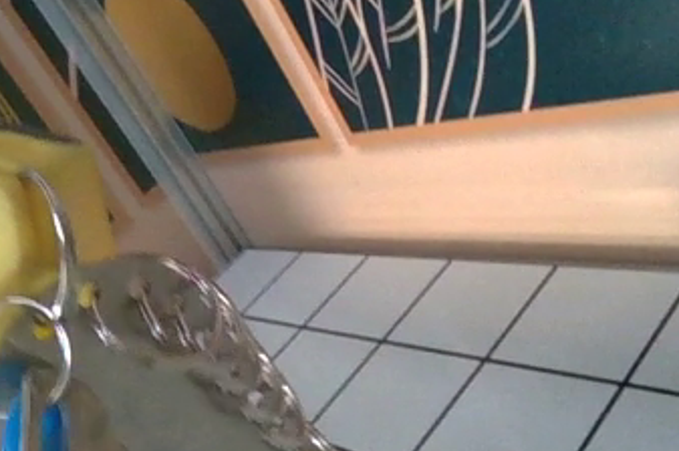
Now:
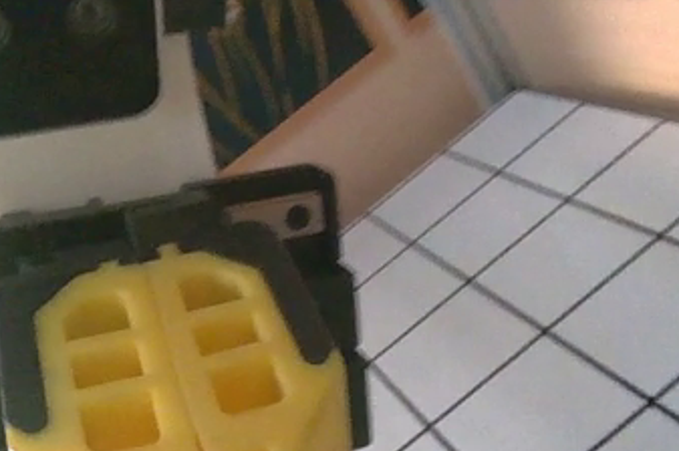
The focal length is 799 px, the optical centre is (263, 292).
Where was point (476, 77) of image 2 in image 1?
[208, 241]
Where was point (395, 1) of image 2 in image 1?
[129, 178]
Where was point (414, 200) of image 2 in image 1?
hidden
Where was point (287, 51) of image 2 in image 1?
hidden
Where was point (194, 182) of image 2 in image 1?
moved
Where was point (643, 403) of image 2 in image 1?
out of view
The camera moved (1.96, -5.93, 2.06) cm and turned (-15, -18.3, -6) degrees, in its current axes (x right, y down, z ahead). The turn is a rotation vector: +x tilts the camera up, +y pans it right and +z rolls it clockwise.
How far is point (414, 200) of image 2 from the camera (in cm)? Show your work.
Match in image 1: hidden, so can't triangulate
Depth by eye ≈ 76.5 cm
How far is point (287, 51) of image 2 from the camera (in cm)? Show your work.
Match in image 1: hidden, so can't triangulate
Depth by eye ≈ 78.8 cm
